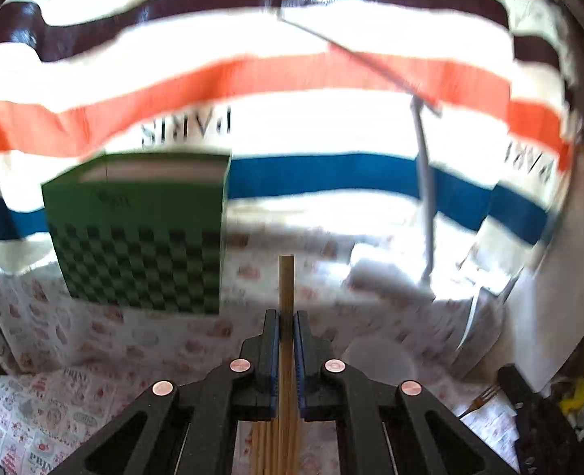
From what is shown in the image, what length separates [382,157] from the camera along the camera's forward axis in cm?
31.4

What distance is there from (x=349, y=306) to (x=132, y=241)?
9.56 inches

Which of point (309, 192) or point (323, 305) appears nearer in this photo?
point (323, 305)

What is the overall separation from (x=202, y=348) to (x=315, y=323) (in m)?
0.146

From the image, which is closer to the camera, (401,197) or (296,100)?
(296,100)

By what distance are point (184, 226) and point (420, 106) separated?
278mm

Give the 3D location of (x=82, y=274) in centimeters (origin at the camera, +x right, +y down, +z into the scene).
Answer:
(-20.3, 3.2, 17.8)

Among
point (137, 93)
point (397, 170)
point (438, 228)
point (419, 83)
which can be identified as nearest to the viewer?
point (137, 93)

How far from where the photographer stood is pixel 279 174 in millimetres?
325

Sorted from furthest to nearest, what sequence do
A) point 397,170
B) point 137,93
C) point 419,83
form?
point 397,170 → point 419,83 → point 137,93

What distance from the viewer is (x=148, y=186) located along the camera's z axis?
157 mm

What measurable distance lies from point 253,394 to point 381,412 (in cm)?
4.0

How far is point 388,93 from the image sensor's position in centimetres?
26.3

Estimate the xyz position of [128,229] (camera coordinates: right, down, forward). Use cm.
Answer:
(-13.0, -0.8, 16.9)

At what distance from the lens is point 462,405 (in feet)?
0.902

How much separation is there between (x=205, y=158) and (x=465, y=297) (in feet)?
1.453

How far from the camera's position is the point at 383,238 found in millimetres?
397

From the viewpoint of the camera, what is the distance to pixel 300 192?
33.8 centimetres

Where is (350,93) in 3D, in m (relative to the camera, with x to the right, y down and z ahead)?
(0.075, -0.182, 0.271)

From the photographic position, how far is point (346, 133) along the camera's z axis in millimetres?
299

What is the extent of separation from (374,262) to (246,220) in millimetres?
188

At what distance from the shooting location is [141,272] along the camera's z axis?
0.190 meters
